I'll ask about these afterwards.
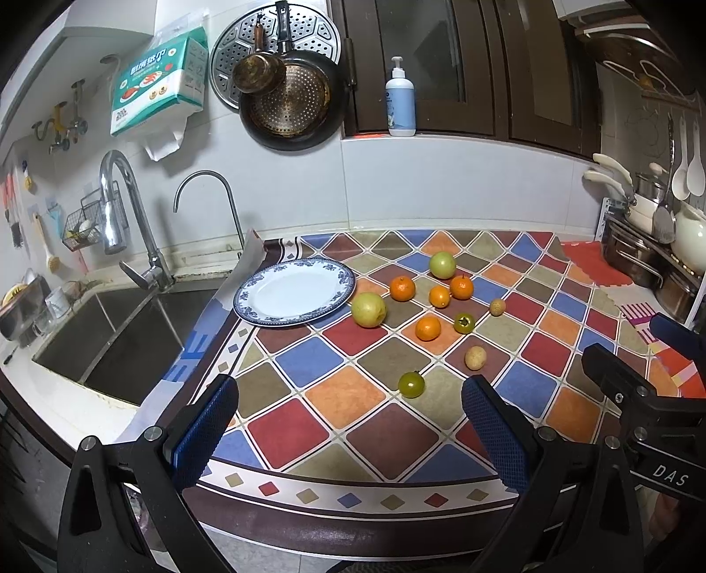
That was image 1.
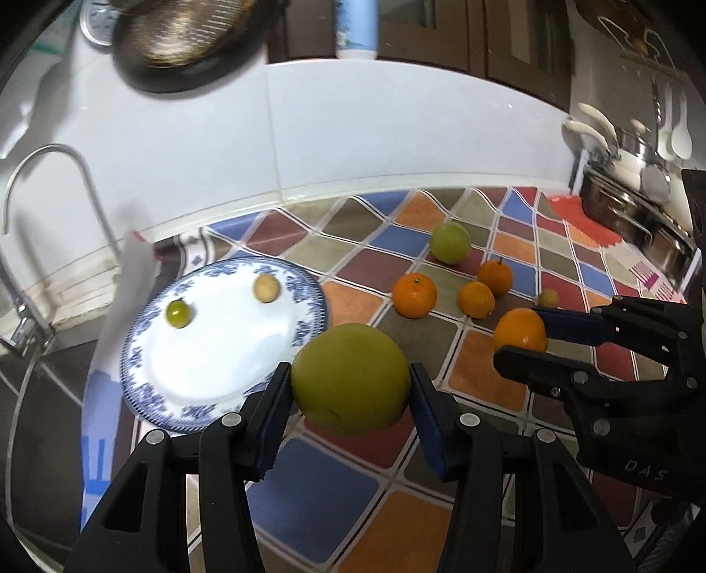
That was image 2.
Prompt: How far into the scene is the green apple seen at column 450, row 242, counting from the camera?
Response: around 11.2 inches

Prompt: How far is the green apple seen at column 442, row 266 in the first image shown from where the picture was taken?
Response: around 17.9 inches

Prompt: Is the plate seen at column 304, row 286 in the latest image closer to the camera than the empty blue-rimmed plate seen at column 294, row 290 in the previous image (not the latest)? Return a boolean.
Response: true

